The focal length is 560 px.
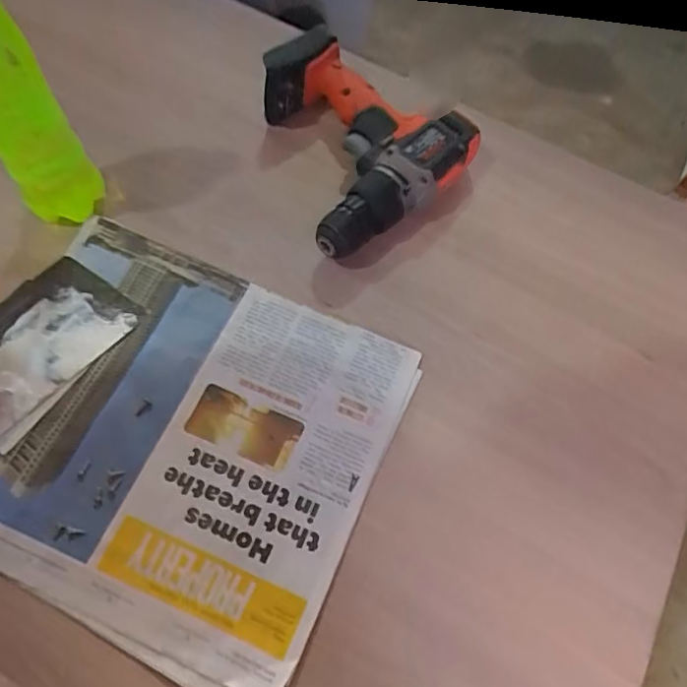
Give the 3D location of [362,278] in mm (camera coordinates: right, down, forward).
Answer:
(17, -57, 484)

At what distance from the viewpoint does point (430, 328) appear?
18.37 inches

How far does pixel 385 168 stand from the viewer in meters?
0.46

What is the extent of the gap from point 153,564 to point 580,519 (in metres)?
0.31

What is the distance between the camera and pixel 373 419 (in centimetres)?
43.2

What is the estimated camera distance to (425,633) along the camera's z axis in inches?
14.87

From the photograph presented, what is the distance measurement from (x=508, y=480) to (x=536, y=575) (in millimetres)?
67

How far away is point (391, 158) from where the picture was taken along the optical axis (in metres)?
0.48

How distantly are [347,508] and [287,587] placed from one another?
0.217ft

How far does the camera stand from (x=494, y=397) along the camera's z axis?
44.9 centimetres

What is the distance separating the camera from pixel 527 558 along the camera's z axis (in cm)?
40.2

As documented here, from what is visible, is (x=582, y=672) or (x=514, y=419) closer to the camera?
(x=582, y=672)

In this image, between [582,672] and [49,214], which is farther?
[49,214]

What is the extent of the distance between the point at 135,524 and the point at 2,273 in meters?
0.26

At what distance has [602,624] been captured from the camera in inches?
15.10

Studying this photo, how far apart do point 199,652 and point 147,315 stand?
0.25 metres

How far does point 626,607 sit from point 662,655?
853mm

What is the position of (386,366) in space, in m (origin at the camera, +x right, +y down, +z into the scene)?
(0.035, 0.019, 0.449)

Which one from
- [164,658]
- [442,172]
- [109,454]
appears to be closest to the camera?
[164,658]

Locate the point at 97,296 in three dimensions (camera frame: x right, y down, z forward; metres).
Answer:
(-0.200, -0.038, 0.454)

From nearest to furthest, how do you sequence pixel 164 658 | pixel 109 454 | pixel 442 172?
pixel 164 658 → pixel 109 454 → pixel 442 172

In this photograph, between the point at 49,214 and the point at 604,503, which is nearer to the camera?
the point at 604,503

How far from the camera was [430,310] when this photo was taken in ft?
1.55
